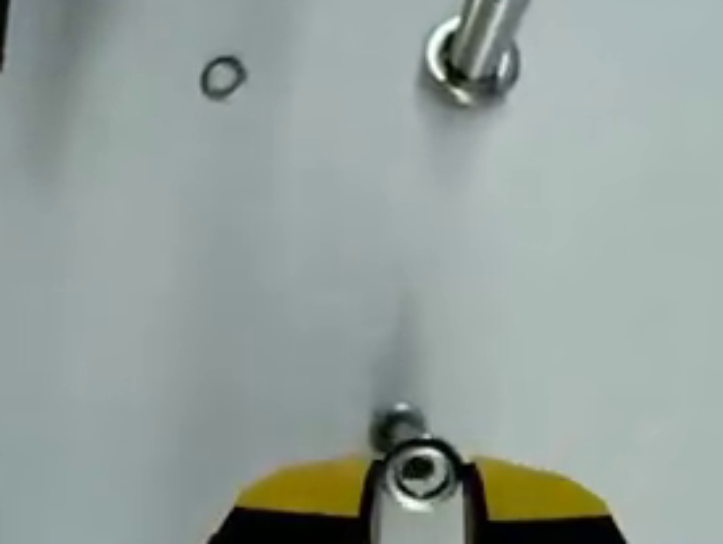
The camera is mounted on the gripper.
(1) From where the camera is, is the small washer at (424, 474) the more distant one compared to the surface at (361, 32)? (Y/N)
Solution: N
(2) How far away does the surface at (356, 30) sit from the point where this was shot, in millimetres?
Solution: 209
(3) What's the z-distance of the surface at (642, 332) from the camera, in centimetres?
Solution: 19.4
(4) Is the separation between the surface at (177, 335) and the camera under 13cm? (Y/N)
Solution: N
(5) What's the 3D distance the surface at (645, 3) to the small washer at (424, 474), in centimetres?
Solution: 22.4
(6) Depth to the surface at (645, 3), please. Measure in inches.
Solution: 8.4
